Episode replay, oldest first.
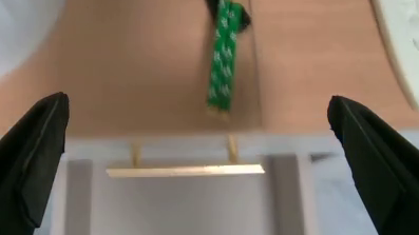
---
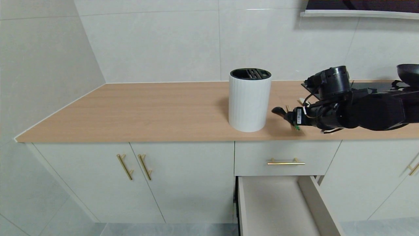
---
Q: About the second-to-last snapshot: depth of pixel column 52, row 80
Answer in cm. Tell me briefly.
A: Maybe 22.1 cm.
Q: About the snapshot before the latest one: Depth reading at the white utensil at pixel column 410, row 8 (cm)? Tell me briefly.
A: About 24.6 cm.
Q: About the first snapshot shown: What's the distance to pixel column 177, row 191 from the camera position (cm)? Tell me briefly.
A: Somewhere near 57.2 cm.
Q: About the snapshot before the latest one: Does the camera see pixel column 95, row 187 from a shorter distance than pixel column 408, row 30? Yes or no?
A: No
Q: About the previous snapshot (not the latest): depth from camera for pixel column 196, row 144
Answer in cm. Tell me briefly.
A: Around 23.9 cm.
